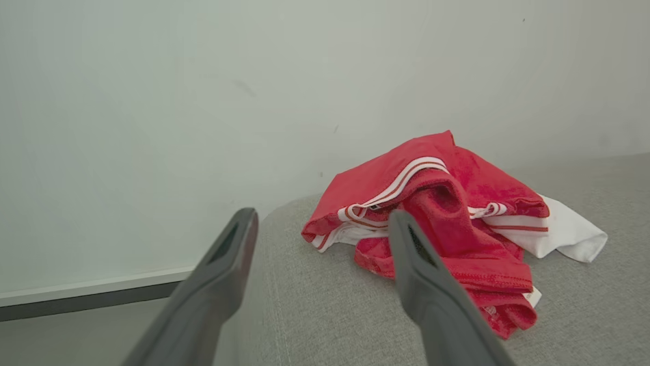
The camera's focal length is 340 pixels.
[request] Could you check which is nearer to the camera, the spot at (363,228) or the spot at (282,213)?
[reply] spot at (363,228)
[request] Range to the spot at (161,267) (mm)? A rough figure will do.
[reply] 682
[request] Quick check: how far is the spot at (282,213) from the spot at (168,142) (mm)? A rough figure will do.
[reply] 297
